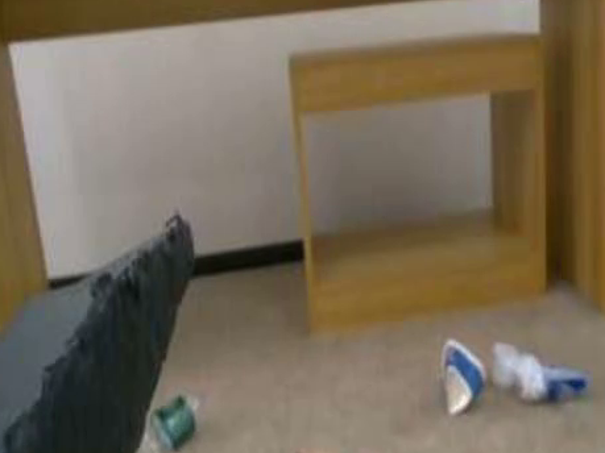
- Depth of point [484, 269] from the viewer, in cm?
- around 149.7 cm
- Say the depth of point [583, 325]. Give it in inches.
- around 52.6 in
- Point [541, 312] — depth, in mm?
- around 1431 mm
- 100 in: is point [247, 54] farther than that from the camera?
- no
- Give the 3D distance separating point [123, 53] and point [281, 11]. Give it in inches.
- around 21.4 in
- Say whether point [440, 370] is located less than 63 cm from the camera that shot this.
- no
